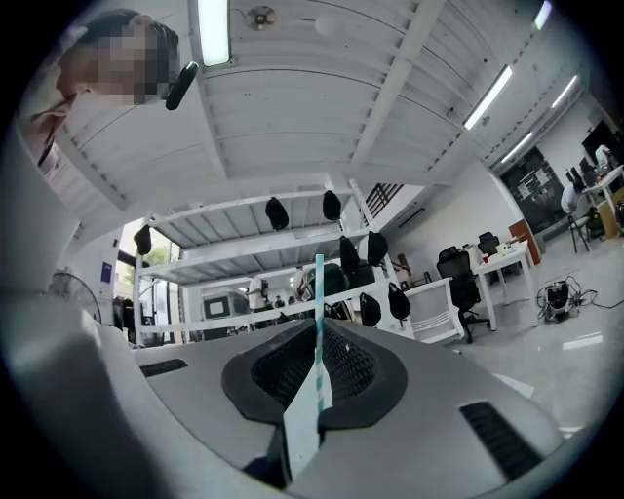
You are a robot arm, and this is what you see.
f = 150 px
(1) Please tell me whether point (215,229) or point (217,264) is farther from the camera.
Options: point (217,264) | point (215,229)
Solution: point (215,229)
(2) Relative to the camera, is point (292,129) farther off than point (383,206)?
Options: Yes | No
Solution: No
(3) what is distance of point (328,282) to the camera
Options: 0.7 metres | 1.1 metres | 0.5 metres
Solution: 1.1 metres
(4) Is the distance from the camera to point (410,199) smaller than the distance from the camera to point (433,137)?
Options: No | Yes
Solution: No
